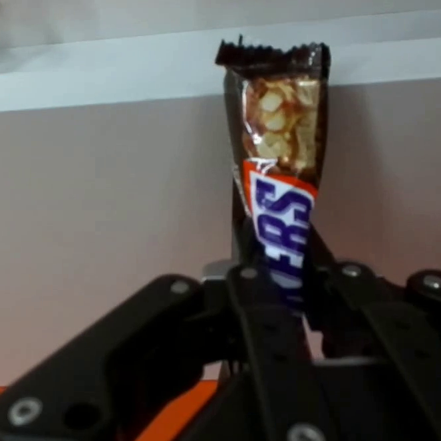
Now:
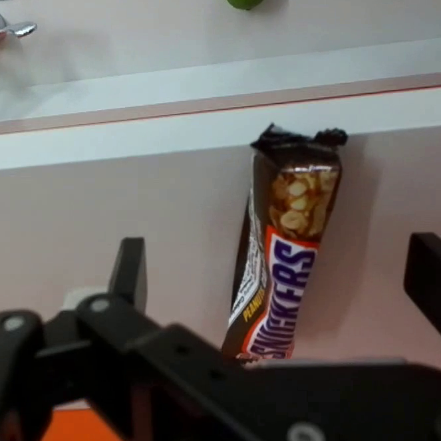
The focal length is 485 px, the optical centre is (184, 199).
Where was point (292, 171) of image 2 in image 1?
moved
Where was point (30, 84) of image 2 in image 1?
[9, 45]
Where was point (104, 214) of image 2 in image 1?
[65, 172]
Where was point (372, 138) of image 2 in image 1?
[370, 89]
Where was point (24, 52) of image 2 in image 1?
[3, 12]
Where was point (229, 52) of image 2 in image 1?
[220, 17]
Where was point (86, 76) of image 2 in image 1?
[69, 39]
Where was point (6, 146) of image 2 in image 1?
out of view
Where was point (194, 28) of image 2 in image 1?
out of view
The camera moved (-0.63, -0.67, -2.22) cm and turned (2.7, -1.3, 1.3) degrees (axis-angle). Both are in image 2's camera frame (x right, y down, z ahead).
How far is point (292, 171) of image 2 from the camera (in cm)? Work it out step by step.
In image 1: it moved, so can't triangulate
Depth ≈ 16.3 cm
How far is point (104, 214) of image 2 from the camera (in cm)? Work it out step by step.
In image 1: (65, 172)
Lens distortion: small
With the camera's turn undone = (65, 172) rotated by (-2.7, 1.3, -1.3) degrees = (76, 198)
Shift in x = 76 - 104 = -28 px
Pixels from centre = 76 - 184 = -108 px
Depth = (focal length * move right - pixels from centre * move ahead) / shift = (485 * (-0.63) - (-108) * (-2.22)) / (-28) = (-305.55 - 239.76) / (-28) = -545.31 / (-28) = 19.5 cm
